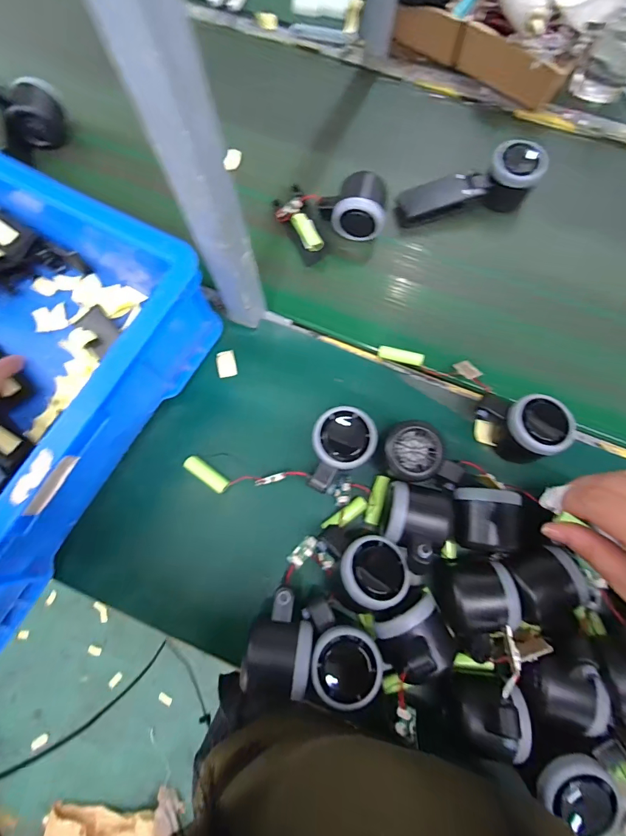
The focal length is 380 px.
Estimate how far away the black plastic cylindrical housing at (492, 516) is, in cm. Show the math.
Opposite edges: (454, 519), (522, 519)
Actual size ≈ 6.4 cm
Apparent size = 522 - 454 = 68 px
Depth = focal length × actual size / apparent size = 380 × 6.4 / 68 = 35.8 cm
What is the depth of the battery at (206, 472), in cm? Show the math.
Opposite edges: (186, 459), (226, 489)
Actual size ≈ 5.2 cm
Apparent size = √((226 - 186)² + (489 - 459)²) = 50 px
Depth = focal length × actual size / apparent size = 380 × 5.2 / 50 = 39.5 cm
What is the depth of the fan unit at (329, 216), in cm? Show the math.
Opposite edges: (275, 217), (387, 192)
Actual size ≈ 14.1 cm
Apparent size = √((387 - 275)² + (217 - 192)²) = 115 px
Depth = focal length × actual size / apparent size = 380 × 14.1 / 115 = 46.6 cm
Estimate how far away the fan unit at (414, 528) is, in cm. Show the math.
Opposite edges: (418, 486), (418, 575)
Actual size ≈ 8.1 cm
Apparent size = 575 - 486 = 89 px
Depth = focal length × actual size / apparent size = 380 × 8.1 / 89 = 34.6 cm
